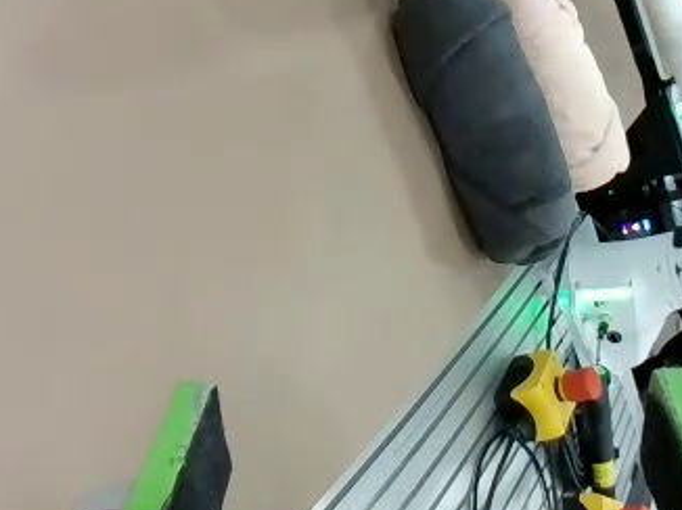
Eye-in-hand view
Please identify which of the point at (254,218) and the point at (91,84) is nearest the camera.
the point at (91,84)
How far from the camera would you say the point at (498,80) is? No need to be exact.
47 cm
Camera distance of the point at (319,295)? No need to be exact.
39 cm
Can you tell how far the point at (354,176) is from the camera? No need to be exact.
43 cm
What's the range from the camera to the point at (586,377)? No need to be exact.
79 cm
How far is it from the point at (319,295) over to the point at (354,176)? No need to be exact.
8 cm
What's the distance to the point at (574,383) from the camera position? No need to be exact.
79 cm
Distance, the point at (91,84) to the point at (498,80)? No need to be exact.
27 cm
